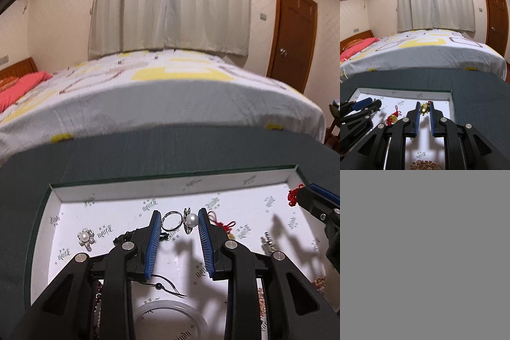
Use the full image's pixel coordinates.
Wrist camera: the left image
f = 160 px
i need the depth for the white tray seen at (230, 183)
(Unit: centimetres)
18.2 cm.

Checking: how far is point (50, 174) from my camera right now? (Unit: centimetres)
24.0 cm.

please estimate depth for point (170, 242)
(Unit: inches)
5.8 in.

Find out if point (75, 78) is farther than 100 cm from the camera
No.

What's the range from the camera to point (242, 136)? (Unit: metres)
0.316 m.

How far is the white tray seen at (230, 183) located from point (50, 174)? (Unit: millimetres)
302 mm.

